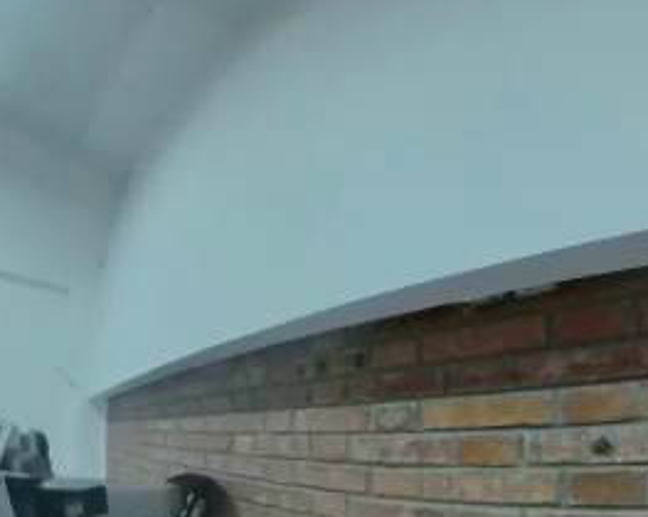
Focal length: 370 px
Give me the depth of point (365, 333). Answer in metres. Answer: That's 0.742m.
What's the distance to point (523, 126) from the camera position in metres? Answer: It's 0.461m away.
is the camera less than 3m away from point (178, 144) Answer: yes
Judging from the image, how far is point (466, 343) from point (365, 333) in metres? Answer: ~0.236m
Measure point (523, 126) to point (590, 350), straight line. Answer in metres. Answer: 0.323m or so.
